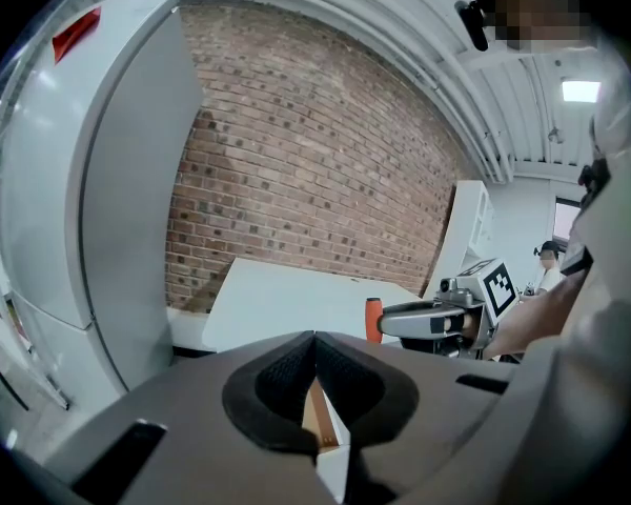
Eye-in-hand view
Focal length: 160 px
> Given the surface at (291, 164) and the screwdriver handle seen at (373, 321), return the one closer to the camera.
the screwdriver handle seen at (373, 321)
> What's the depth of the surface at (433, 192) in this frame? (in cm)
123.5 centimetres
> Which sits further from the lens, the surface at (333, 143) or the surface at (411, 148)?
the surface at (411, 148)
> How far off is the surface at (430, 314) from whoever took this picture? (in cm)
15.4 centimetres
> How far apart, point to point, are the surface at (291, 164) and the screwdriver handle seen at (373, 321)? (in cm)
84.3 centimetres
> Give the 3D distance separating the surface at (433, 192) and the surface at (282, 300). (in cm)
158.3 centimetres
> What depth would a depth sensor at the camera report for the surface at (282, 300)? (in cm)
55.0 centimetres
